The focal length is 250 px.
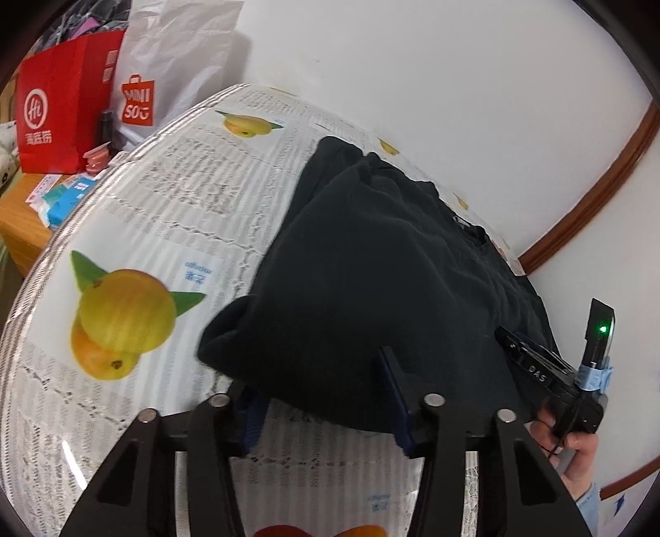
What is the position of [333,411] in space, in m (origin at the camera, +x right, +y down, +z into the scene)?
(0.003, 0.060, 0.111)

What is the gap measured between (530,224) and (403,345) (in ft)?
2.494

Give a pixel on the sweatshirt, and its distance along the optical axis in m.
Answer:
(371, 269), 0.162 m

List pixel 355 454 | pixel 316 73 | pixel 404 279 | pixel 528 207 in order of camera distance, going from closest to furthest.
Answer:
pixel 355 454
pixel 404 279
pixel 316 73
pixel 528 207

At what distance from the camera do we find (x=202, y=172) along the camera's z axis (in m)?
0.172

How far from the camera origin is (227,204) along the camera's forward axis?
0.551 ft

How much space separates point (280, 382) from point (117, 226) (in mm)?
132

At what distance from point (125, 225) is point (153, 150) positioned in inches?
3.69

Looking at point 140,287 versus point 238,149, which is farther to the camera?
point 238,149

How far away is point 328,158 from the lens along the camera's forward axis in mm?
239

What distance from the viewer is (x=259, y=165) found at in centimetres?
21.3

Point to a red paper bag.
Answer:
(62,103)

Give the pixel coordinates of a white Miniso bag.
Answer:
(165, 62)

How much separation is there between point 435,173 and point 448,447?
595 millimetres

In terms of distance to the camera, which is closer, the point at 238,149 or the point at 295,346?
the point at 295,346

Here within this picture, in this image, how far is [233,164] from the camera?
0.641 feet

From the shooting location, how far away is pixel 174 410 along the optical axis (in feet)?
0.284

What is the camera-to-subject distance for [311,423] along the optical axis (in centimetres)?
11.5

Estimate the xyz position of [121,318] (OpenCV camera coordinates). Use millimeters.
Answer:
(-99, 15, 93)

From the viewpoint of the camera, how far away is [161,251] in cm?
12.3
